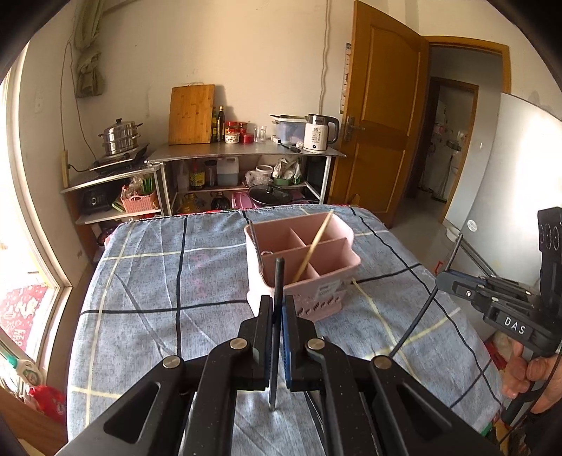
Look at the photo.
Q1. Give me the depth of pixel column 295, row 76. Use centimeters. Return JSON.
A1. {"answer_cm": 124.4}

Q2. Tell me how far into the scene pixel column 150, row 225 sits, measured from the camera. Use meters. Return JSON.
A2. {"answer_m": 0.498}

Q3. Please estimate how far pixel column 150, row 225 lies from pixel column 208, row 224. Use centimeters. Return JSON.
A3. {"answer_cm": 16.4}

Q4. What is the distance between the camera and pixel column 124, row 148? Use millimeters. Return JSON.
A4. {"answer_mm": 969}

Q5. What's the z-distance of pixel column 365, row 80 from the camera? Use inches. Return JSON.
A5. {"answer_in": 41.1}

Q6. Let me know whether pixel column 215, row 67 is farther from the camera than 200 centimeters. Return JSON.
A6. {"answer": false}

